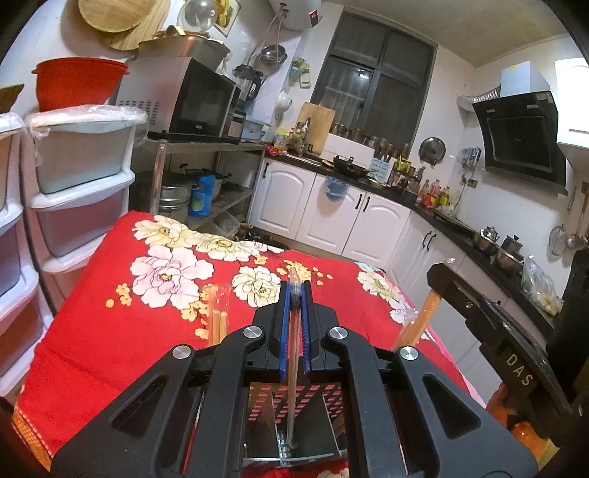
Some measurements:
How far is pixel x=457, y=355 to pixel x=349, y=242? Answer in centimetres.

125 centimetres.

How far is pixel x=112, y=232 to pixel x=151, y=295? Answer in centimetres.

23 centimetres.

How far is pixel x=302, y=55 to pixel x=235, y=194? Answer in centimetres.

160 centimetres.

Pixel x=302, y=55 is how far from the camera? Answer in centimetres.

173 centimetres.

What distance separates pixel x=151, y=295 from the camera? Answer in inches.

13 inches.

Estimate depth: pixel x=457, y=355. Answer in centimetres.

69 centimetres.

